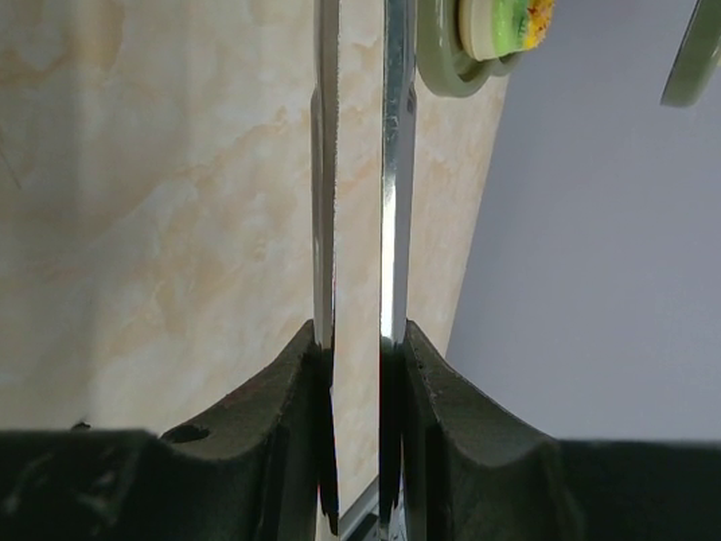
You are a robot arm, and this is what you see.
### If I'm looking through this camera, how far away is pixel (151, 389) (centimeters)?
~17 cm

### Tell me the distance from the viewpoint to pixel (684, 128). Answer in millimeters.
~479 mm

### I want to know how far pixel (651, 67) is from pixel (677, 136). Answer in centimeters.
~7 cm

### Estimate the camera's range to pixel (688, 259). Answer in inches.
~19 in

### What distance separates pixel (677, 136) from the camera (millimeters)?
~482 mm

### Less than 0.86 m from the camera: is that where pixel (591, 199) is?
yep

